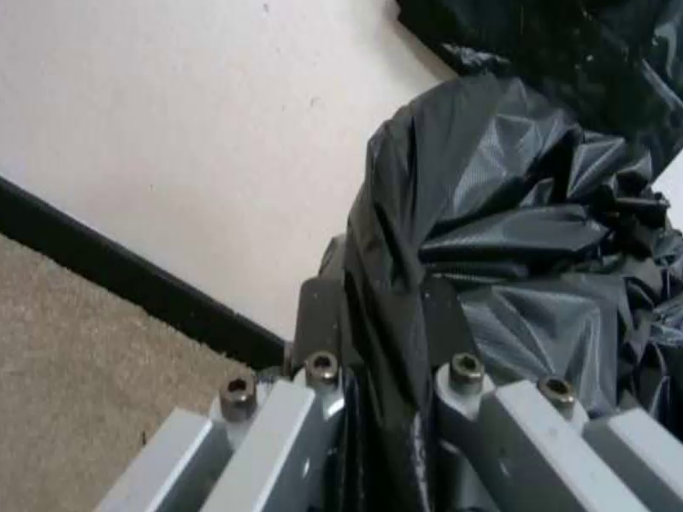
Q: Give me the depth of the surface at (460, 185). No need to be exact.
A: 145 mm.
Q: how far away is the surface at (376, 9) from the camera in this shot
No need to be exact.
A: 422 mm.
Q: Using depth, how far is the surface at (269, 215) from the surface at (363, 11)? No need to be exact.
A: 201 mm.
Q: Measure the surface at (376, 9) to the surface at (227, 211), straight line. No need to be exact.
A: 238 mm.
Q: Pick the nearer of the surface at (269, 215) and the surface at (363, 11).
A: The surface at (363, 11).
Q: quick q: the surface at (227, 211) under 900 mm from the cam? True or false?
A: True.
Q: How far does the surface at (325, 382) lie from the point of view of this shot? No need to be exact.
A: 93 mm.
